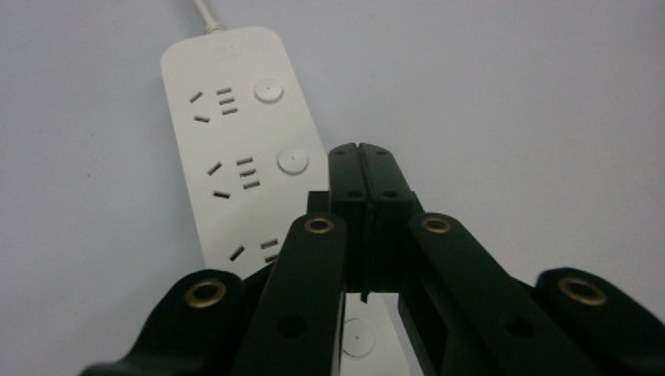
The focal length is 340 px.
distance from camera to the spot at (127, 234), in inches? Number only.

7

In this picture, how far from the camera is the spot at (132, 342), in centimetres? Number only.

16

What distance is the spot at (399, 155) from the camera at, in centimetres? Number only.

21

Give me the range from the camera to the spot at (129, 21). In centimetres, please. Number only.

23

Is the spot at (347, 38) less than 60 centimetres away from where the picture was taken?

yes

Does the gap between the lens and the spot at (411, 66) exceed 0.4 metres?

no

